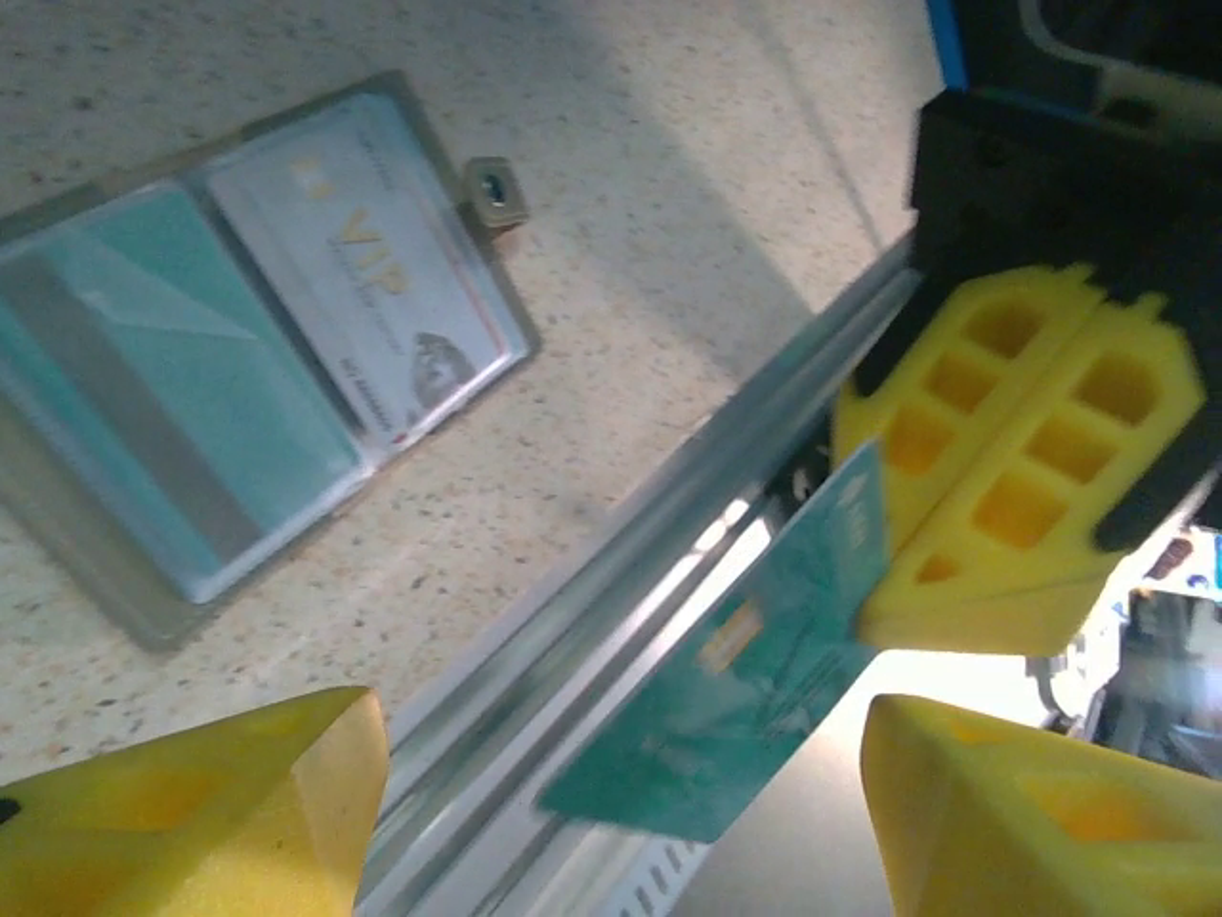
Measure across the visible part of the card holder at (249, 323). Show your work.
Physical span ≈ 9.8 cm
Edges: (150, 180), (318, 520)
Apparent span = √((318 - 150)² + (520 - 180)²) = 379 px
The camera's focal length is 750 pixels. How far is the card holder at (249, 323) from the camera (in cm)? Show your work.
Depth = focal length · physical span / apparent span = 750 · 9.8 / 379 = 19.4 cm
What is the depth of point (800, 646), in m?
0.105
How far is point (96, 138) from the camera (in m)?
0.183
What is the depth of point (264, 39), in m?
0.212
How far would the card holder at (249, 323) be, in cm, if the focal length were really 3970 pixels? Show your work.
Depth = focal length · physical span / apparent span = 3970 · 9.8 / 379 = 102.7 cm
